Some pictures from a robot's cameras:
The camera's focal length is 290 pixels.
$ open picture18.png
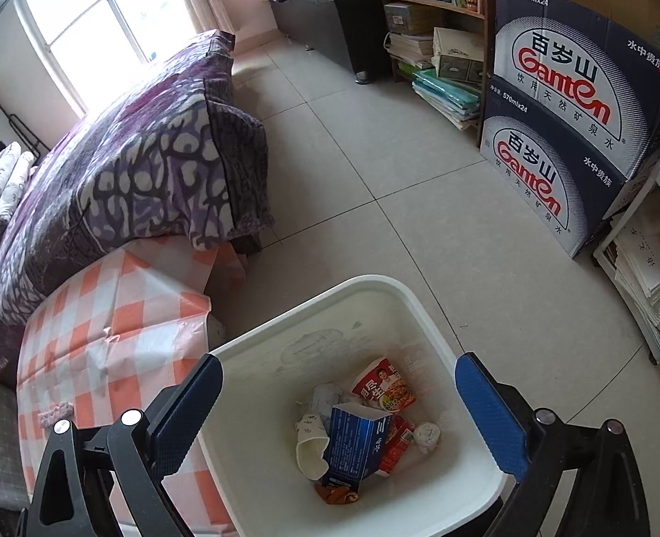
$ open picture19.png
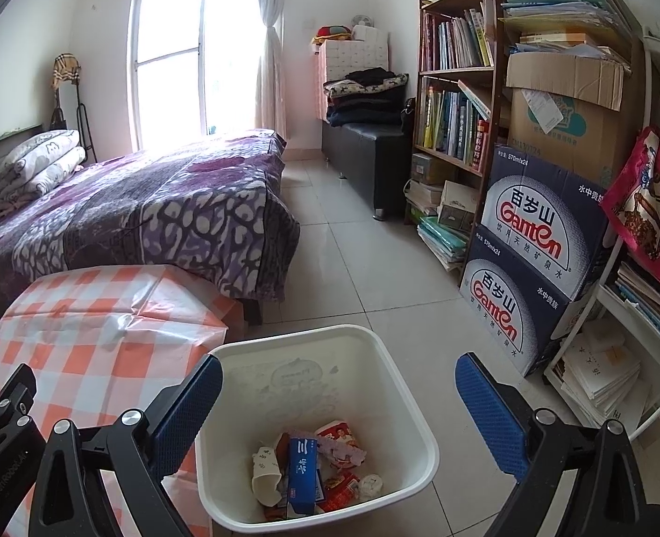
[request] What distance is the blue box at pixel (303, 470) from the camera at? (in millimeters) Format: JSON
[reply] {"value_mm": 333}
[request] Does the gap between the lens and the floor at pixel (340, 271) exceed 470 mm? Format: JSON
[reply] {"value": true}
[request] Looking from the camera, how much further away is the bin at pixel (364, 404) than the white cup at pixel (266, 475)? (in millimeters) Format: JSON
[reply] {"value_mm": 79}
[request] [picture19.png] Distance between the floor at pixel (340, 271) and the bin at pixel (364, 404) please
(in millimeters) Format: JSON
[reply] {"value_mm": 584}
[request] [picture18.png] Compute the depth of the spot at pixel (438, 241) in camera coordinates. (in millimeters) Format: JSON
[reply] {"value_mm": 545}
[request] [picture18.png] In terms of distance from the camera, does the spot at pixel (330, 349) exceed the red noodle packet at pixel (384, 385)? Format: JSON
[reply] {"value": false}
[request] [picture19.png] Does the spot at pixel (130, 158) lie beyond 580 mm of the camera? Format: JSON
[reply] {"value": true}
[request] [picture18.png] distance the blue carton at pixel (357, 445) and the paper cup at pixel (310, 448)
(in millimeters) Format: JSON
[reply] {"value_mm": 61}
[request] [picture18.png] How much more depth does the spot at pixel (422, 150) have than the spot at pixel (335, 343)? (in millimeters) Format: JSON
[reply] {"value_mm": 366}
